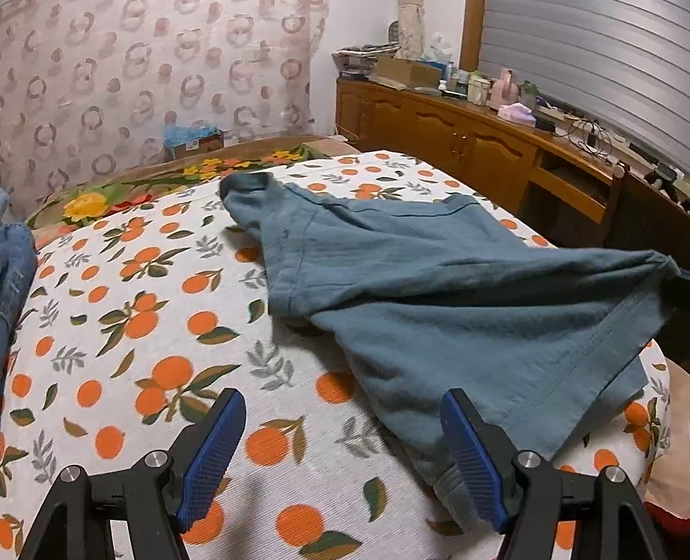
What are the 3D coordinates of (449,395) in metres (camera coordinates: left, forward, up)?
(-0.036, 0.104, -0.039)

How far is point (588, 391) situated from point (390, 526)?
113 mm

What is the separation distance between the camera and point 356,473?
13.0 centimetres

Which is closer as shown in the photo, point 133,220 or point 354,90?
point 133,220

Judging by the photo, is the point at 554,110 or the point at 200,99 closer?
the point at 554,110

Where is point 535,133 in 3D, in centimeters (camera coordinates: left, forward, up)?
(-76.0, 106.3, 61.2)

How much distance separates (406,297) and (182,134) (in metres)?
1.869

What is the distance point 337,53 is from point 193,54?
2.968 feet

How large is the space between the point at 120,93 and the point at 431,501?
6.791 ft

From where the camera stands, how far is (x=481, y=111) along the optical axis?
126.6cm

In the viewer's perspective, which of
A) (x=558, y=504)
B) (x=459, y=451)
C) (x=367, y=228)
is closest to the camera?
(x=558, y=504)

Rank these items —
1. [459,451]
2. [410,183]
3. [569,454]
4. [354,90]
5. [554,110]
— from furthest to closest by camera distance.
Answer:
[354,90] → [554,110] → [410,183] → [569,454] → [459,451]

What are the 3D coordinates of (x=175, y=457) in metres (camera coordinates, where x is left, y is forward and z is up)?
(0.045, 0.068, -0.045)

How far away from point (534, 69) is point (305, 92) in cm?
137.0

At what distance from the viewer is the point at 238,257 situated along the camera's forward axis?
247 mm

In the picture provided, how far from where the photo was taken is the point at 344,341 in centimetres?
16.5

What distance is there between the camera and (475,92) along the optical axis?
1428mm

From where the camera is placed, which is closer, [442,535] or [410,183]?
[442,535]

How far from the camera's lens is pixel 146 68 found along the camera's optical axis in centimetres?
127.2

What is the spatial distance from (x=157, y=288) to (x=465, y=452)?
22.5cm

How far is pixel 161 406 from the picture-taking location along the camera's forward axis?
0.480ft

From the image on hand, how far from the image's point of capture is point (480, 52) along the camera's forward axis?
1441 millimetres

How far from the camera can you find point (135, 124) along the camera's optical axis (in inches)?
55.95
